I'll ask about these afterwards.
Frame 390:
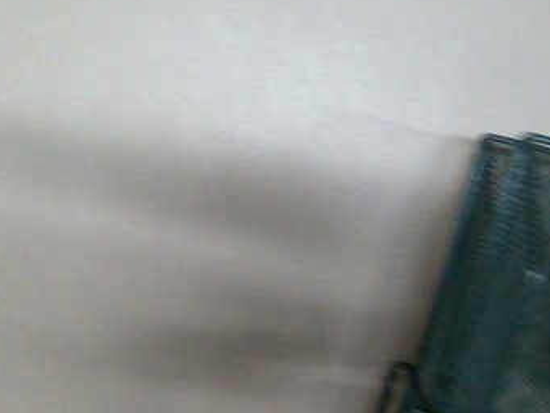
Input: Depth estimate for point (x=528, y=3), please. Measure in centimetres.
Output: 32.8
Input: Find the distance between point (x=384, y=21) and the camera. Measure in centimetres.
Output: 33.1
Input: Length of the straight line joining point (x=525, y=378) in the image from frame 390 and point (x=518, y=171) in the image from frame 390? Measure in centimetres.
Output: 14.8
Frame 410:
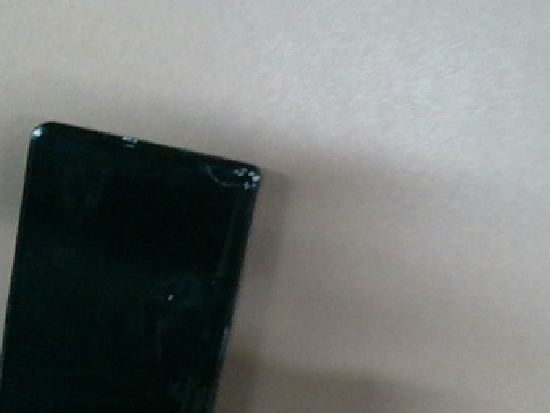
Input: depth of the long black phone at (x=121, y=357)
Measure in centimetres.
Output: 19.3
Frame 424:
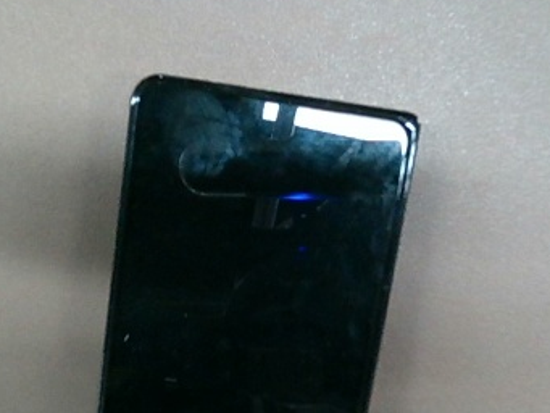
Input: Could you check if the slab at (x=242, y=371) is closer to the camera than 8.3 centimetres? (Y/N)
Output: N.
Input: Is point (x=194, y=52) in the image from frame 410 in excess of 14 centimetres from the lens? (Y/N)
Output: Y.
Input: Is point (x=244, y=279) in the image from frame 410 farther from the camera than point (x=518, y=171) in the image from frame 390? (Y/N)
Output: N.
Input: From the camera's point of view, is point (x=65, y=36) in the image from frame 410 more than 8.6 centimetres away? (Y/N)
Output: Y.
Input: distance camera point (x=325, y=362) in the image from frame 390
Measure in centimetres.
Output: 35.1
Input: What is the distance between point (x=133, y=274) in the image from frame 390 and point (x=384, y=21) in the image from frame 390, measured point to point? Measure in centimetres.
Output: 19.2
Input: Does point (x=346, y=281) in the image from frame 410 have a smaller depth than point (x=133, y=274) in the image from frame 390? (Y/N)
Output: Y.
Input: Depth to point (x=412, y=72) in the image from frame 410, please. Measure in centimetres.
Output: 19.6
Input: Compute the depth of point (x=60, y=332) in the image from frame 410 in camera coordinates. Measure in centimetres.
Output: 19.4
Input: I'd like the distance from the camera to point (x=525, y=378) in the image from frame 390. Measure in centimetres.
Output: 34.8
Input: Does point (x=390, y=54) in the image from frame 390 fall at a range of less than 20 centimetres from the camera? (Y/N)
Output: N.
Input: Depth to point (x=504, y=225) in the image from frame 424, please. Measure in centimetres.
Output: 16.6
